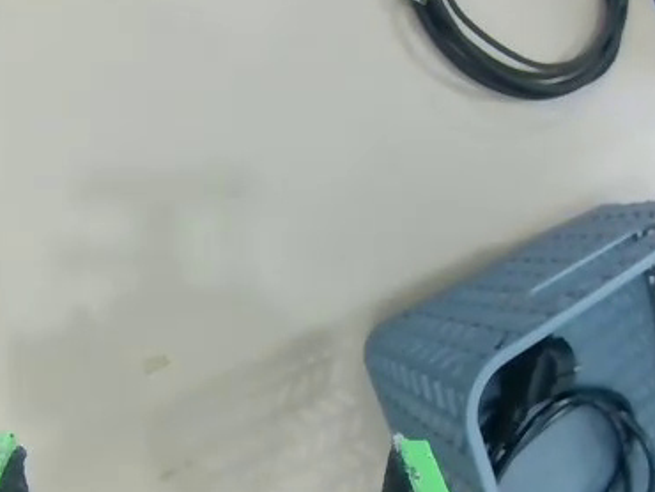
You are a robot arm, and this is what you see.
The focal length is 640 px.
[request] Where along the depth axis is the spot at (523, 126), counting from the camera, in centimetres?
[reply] The spot at (523, 126) sits about 36.7 centimetres away.
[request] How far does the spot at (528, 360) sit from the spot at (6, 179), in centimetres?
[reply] Approximately 28.5 centimetres.
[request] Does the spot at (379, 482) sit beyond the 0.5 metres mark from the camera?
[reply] no
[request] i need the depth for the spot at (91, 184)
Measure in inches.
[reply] Somewhere near 11.6 inches.
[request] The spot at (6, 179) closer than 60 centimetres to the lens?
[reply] yes
